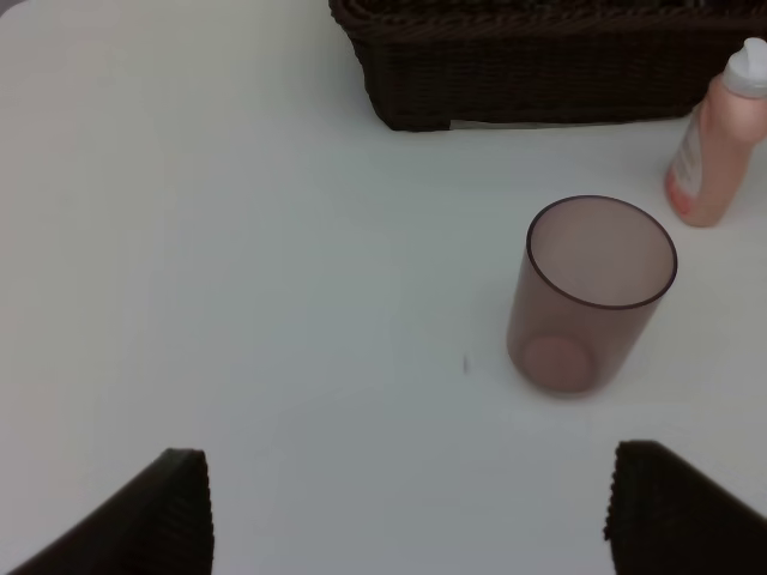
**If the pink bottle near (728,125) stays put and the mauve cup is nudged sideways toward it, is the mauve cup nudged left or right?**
Right

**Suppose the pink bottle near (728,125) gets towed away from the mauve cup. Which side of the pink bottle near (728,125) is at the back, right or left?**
Left

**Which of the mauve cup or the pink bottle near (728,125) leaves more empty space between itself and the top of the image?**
The mauve cup

